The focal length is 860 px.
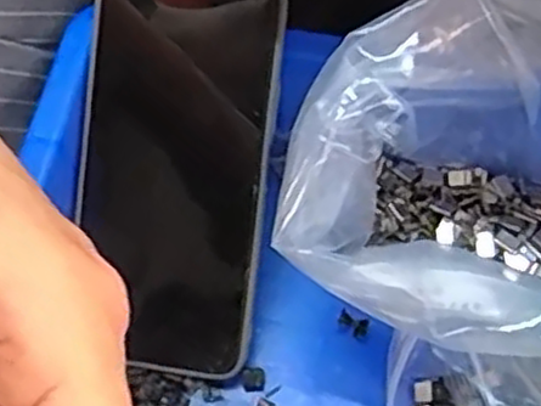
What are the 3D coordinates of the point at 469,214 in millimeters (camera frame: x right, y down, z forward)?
(87, 5, 370)

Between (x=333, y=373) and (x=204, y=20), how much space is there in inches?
17.81

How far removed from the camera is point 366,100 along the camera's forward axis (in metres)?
0.282

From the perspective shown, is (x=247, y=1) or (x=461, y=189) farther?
(x=247, y=1)

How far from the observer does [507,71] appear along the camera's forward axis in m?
0.307

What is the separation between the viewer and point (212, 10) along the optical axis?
2.404 feet

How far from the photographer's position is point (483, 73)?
309 mm

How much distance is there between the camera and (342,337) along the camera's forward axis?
0.366 m

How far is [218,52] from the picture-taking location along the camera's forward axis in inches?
29.54

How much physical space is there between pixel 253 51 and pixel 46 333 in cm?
59.9

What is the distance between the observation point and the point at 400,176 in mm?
385

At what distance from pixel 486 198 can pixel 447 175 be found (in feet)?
0.066

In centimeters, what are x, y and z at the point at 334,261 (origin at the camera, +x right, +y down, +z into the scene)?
(2.2, 2.0, 29.7)

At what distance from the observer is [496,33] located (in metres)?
0.298

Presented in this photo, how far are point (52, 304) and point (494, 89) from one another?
20.5 centimetres

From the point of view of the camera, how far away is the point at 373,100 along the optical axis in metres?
0.282

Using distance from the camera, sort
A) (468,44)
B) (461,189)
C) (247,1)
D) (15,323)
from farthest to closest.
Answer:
(247,1) > (461,189) > (468,44) > (15,323)

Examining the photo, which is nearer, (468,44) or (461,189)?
(468,44)

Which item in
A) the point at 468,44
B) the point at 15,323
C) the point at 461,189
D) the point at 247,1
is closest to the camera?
the point at 15,323

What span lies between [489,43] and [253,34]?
44.5 centimetres

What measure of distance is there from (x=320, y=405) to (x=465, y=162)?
0.406 feet

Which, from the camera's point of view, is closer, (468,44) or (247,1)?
(468,44)

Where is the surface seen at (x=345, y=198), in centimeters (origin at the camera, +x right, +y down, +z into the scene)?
(2.7, -0.2, 30.6)
